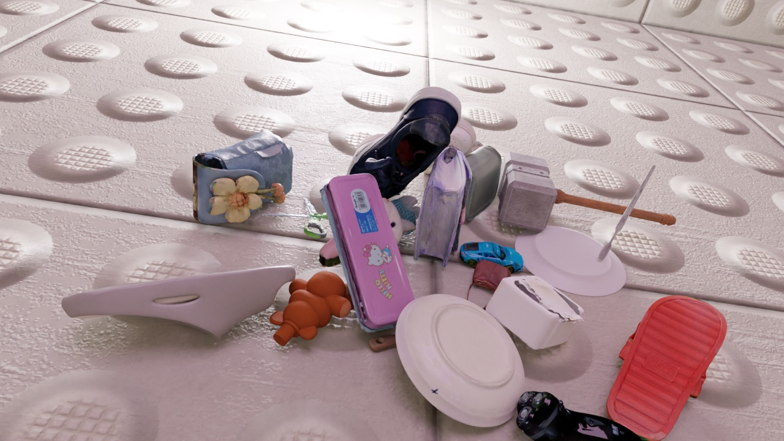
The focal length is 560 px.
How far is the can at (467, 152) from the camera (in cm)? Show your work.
Edge pixels: (423, 173), (480, 143)
Actual size across the line of sight ≈ 13.1 cm
Size in pixels = √((480 − 423)² + (173 − 143)²) = 64 px
Depth = focal length × actual size / size in pixels = 560 × 13.1 / 64 = 114.6 cm
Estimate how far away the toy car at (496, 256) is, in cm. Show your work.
Edge pixels: (459, 252), (523, 260)
Actual size across the line of sight ≈ 10.3 cm
Size in pixels = √((523 − 459)² + (260 − 252)²) = 64 px
Depth = focal length × actual size / size in pixels = 560 × 10.3 / 64 = 90.1 cm
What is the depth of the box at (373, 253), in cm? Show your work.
Edge pixels: (345, 176), (392, 328)
Actual size across the line of sight ≈ 21.4 cm
Size in pixels = √((392 − 345)² + (328 − 176)²) = 159 px
Depth = focal length × actual size / size in pixels = 560 × 21.4 / 159 = 75.4 cm
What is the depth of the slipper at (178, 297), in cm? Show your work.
Edge pixels: (60, 303), (296, 275)
Actual size across the line of sight ≈ 28.9 cm
Size in pixels = √((296 − 60)² + (303 − 275)²) = 238 px
Depth = focal length × actual size / size in pixels = 560 × 28.9 / 238 = 68.0 cm
